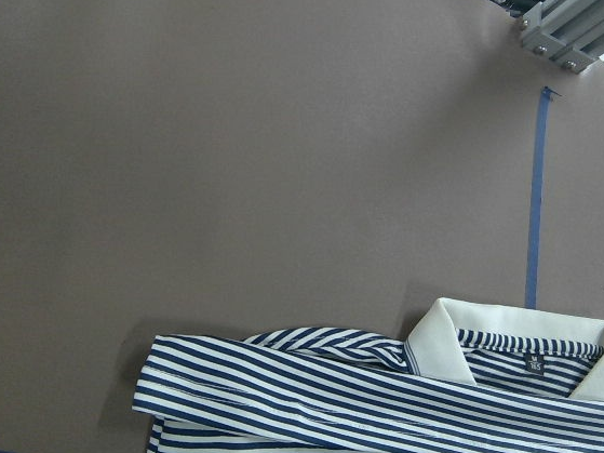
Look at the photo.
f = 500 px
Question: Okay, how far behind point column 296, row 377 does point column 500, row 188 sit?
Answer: About 97 millimetres.

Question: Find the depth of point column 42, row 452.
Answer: About 246 millimetres.

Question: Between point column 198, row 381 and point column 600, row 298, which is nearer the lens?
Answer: Point column 198, row 381.

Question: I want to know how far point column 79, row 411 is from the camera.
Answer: About 255 millimetres.

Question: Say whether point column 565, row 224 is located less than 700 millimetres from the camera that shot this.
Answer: Yes.

